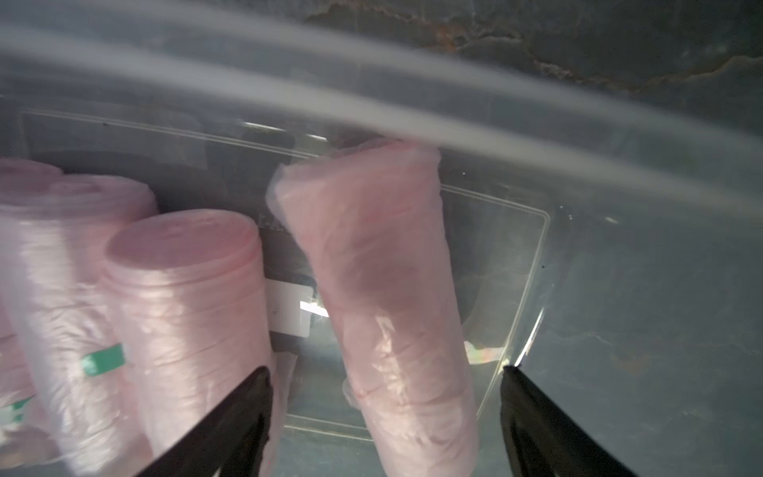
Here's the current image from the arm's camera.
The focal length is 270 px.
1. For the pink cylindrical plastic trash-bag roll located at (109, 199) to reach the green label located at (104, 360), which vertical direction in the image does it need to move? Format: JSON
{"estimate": "down"}
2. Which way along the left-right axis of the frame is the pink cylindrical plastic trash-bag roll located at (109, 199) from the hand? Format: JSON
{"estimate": "left"}
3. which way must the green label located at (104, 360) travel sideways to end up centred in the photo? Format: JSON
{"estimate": "right"}
